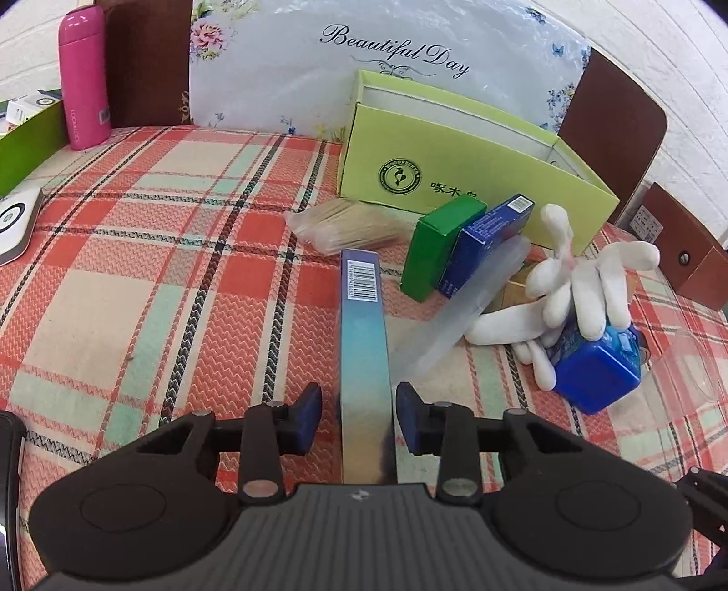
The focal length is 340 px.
The real-world distance between the spot at pixel (x=153, y=376) and the spot at pixel (x=569, y=461) is approximately 18.3 centimetres.
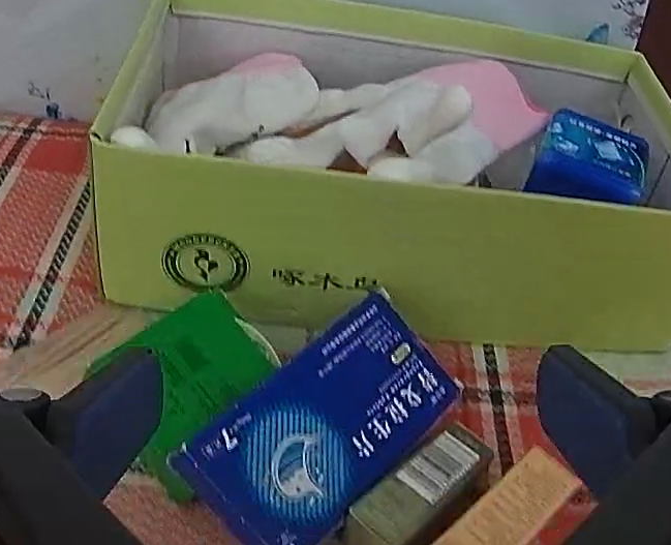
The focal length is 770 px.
The real-world distance between the spot at pixel (x=445, y=490) and the spot at pixel (x=446, y=125) is approximately 17.1 centimetres.
